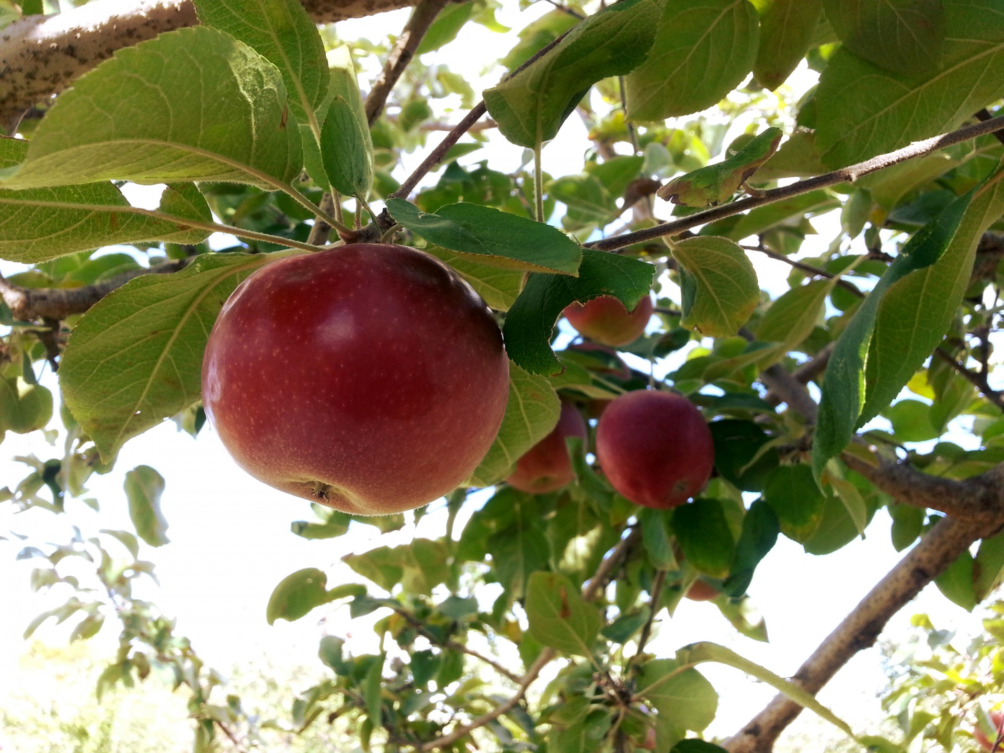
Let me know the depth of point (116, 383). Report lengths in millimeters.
346

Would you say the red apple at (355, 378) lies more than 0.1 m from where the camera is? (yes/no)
yes

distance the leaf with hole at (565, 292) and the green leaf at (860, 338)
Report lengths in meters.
0.083

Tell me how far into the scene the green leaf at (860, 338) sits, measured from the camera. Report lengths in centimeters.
29.3

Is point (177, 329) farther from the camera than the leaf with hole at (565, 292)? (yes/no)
yes

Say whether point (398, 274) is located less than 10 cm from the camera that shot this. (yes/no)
no

